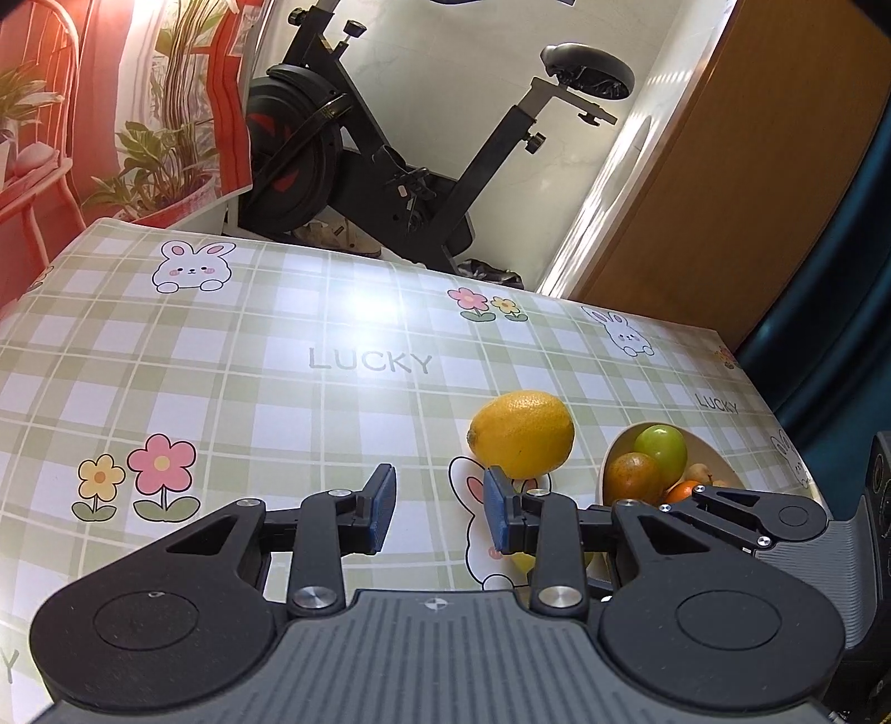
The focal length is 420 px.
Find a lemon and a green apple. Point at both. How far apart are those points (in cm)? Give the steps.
Lemon: pixel (524, 433), depth ~ 22.4 cm
Green apple: pixel (663, 443), depth ~ 26.4 cm
Difference across the image ~ 11.4 cm
Depth difference = 26.4 - 22.4 = 4.0 cm
Distance = sqrt(difference across the image**2 + depth difference**2) = sqrt(11.4**2 + 4.0**2) = 12.1 cm
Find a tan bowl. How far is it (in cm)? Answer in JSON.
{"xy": [700, 451], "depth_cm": 30.5}
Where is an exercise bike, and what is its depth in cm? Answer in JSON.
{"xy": [416, 209], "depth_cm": 95.6}
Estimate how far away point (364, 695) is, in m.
0.040
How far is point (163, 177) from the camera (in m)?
0.666
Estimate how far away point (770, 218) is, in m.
0.452
